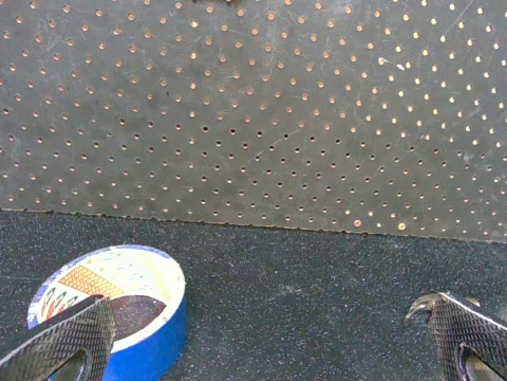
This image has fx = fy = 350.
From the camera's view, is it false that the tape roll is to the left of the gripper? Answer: no
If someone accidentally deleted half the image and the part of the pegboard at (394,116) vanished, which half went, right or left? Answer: right
